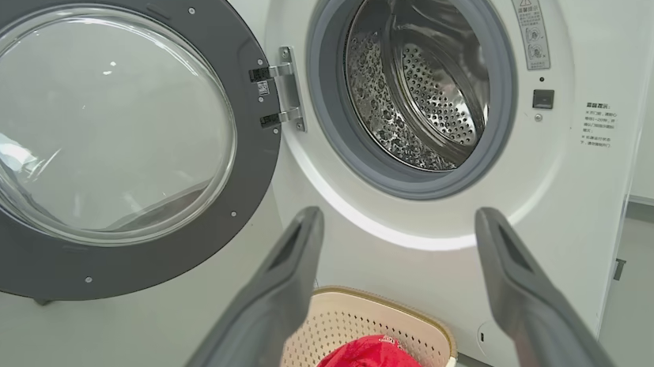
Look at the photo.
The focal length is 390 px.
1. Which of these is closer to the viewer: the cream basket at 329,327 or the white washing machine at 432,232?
white washing machine
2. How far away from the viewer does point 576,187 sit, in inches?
15
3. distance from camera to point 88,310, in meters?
0.96
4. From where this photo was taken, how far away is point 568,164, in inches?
15
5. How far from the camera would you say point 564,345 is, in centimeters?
6
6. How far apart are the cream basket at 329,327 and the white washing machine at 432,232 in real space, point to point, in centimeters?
25
